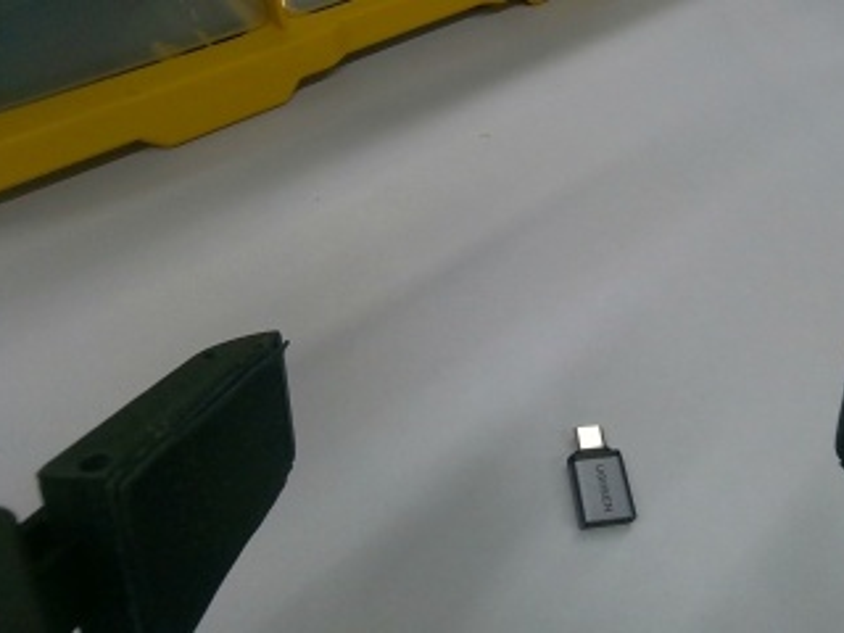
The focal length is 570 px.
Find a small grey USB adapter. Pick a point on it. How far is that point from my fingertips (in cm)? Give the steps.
Where the fingertips would meet: pixel (557, 349), depth: about 11.2 cm
Small grey USB adapter: pixel (600, 476), depth: about 15.0 cm
Forward = object depth - fingertip depth = 15.0 - 11.2 = 3.8 cm
Right of the fingertips: about 1.5 cm
Down from the fingertips: about 3.6 cm
Straight-line distance = sqrt(forward^2 + right^2 + down^2) = sqrt(3.8^2 + 1.5^2 + 3.6^2) = 5.4 cm
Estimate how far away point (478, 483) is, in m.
0.15
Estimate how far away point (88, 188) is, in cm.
20.0
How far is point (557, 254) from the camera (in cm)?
19.8
